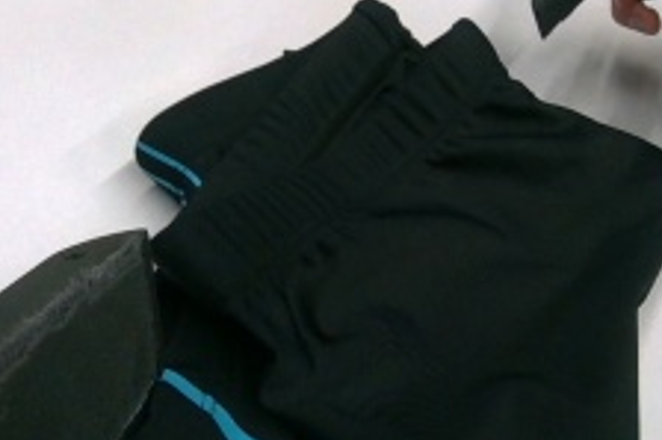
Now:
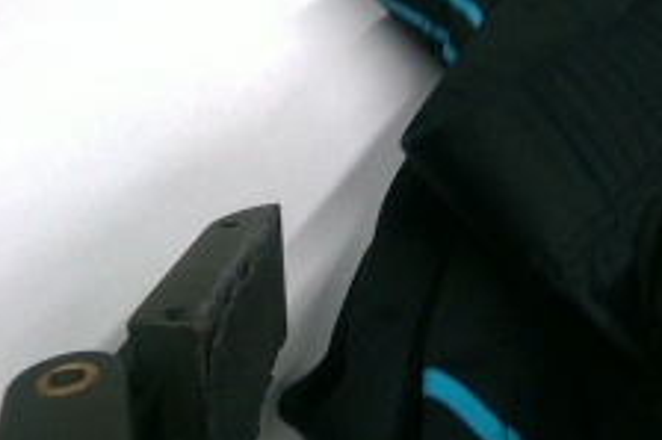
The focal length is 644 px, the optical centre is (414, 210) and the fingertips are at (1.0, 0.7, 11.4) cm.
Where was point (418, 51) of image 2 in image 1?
[177, 204]
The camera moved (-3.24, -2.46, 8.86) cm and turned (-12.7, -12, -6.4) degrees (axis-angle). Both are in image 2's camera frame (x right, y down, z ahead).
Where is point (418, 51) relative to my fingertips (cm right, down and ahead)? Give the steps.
In image 1: (177, 204)
Lens distortion: small
Without the rotation = (177, 204) rotated by (12.7, 12, 6.4) degrees = (327, 44)
Parallax in x = 327 - 418 = -91 px
Pixels from centre = 327 - 414 = -87 px
Depth = (focal length * move right - pixels from centre * move ahead) / parallax = (644 * (-3.24) - (-87) * 8.86) / (-91) = (-2086.56 - (-770.82)) / (-91) = -1315.74 / (-91) = 14.5 cm
Right of the camera = (x - centre x) * depth / focal length = (418 - 414) * 14.5 / 644 = 0.1 cm
Down from the camera = (y - centre y) * depth / focal length = (51 - 210) * 14.5 / 644 = -3.6 cm
From the fingertips = (right, down, depth) - fingertips = (0.1, -3.6, 14.5) - (1.0, 0.7, 11.4) = (-0.9, -4.3, 3.1) cm
Between the fingers? no
